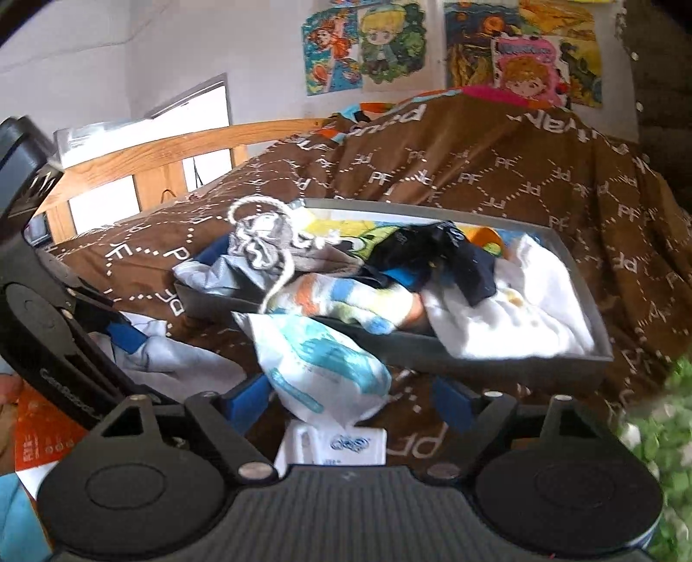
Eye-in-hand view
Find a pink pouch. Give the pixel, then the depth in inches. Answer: This image doesn't seem to have a pink pouch in it.
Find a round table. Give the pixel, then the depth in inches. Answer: I don't see the round table anywhere in the frame.
Pixel [254, 408]: more than 2 inches from the lens or not? Answer: Yes
Where in the image can you see a printed pouch? Answer: [320, 368]
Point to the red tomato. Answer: I don't see any red tomato in this image.
What's the depth of pixel [512, 542] in this frame in inches? Answer: 1.3 inches
